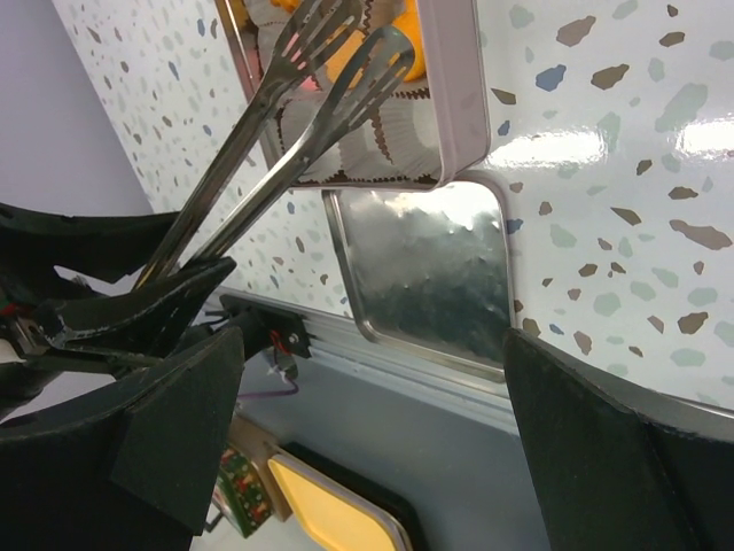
Input: Find the real distance, not the image one, between the spot at (611,450) and the spot at (169,103). Roughly is fine.
Output: The direct distance between the spot at (611,450) and the spot at (169,103) works out to 614 millimeters.
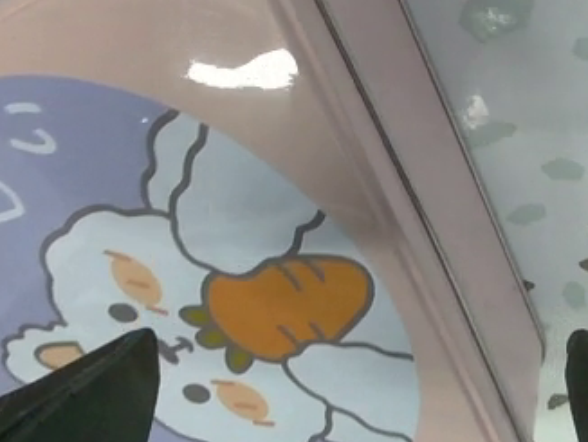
Input: Find the real distance, not the image one, between the spot at (311,313) and the spot at (363,78). Roughly is fine.
Output: The direct distance between the spot at (311,313) and the spot at (363,78) works out to 57 millimeters.
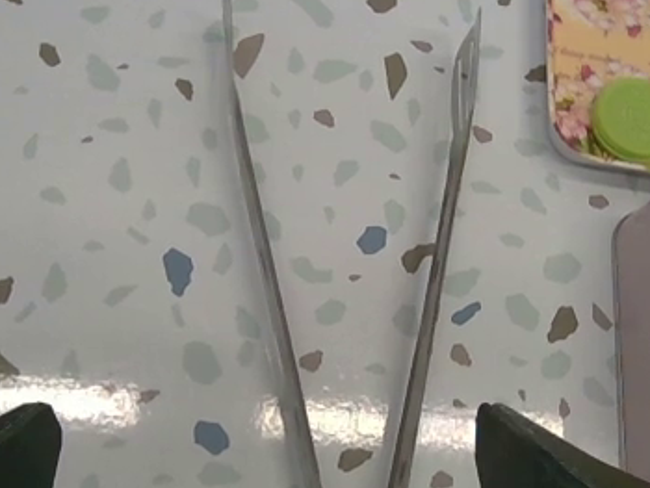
Input: Find the real distance, not the image one, between the spot at (610,130) and the spot at (214,17). Roughly is fine.
Output: The direct distance between the spot at (610,130) and the spot at (214,17) works out to 202 millimeters.
